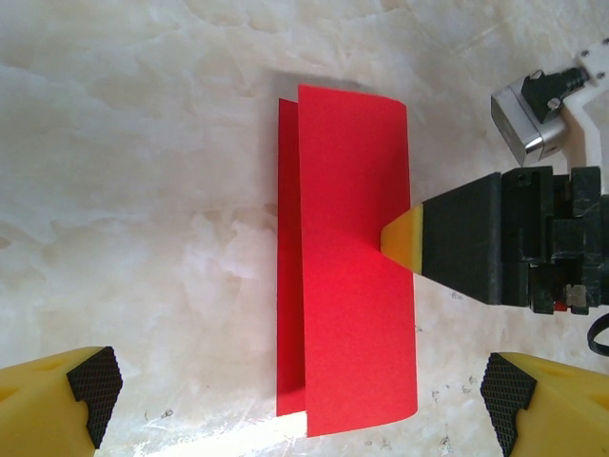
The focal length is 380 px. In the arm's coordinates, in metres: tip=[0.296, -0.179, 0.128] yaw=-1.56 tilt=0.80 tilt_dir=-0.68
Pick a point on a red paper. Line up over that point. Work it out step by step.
Red paper: pixel (354, 300)
Going straight down, the gripper lands at: (177, 323)
Offset right in the image ≈ 0.092 m
Offset up in the image ≈ 0.010 m
Image right, in the arm's axes = (cos(yaw), sin(yaw)) = (cos(-1.56), sin(-1.56)) = (0.011, -1.000)
Image up, in the arm's axes = (-sin(yaw), cos(yaw)) = (1.000, 0.011)
Move = offset right · image right + offset up · image up = 0.092 · (0.011, -1.000) + 0.010 · (1.000, 0.011) = (0.011, -0.092) m
New position = tip + move = (0.296, -0.179) + (0.011, -0.092) = (0.307, -0.271) m
Distance to move = √(0.011² + (-0.092)²) = 0.093 m
Lined up already (within 0.02 m)? 0.093 ≥ 0.02, so no
